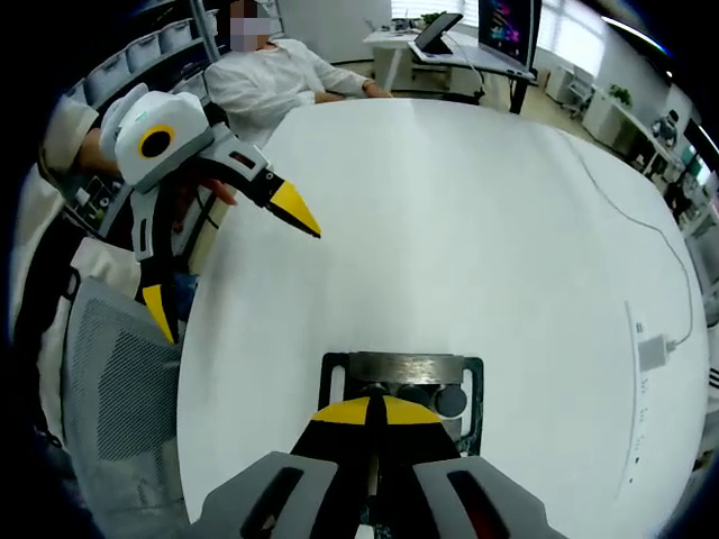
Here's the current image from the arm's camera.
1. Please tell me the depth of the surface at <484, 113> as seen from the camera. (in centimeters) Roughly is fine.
36 cm.
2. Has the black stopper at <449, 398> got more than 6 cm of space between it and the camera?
Yes.
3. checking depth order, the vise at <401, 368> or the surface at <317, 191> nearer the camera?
The vise at <401, 368>.
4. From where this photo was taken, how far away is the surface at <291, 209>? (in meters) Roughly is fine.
0.16 m.
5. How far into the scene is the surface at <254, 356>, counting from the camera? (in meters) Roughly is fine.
0.20 m.
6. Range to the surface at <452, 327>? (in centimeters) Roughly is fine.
20 cm.
